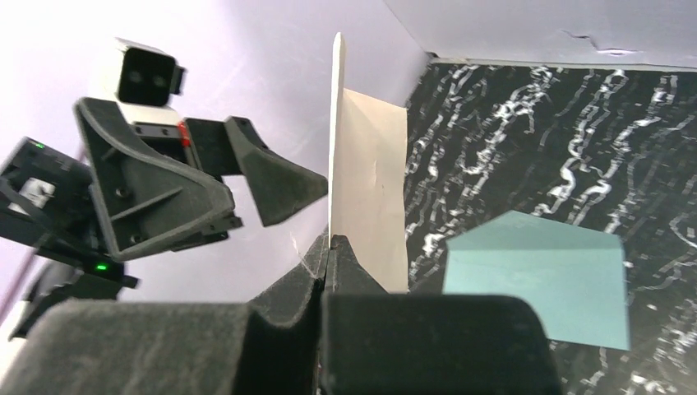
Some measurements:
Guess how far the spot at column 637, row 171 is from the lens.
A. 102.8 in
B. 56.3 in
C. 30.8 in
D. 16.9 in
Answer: D
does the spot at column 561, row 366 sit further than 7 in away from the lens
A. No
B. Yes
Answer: B
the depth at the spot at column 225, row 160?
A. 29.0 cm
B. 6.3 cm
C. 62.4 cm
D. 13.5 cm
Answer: A
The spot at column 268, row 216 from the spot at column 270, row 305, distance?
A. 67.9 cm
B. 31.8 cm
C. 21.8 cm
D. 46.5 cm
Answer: C
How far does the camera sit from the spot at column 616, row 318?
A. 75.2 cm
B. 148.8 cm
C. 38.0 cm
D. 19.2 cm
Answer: C
